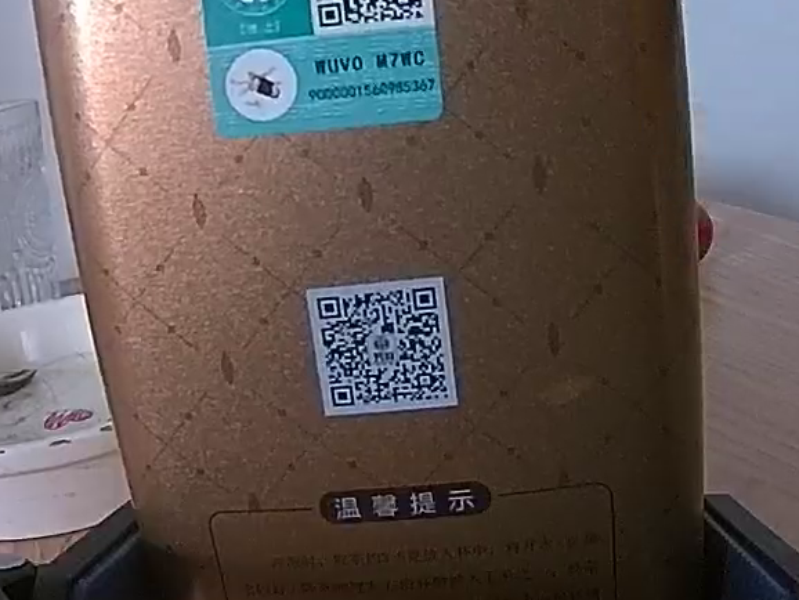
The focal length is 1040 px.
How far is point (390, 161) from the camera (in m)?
0.099
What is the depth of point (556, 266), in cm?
10.1
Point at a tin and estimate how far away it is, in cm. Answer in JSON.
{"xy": [375, 112], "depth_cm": 9.8}
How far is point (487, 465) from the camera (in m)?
0.106
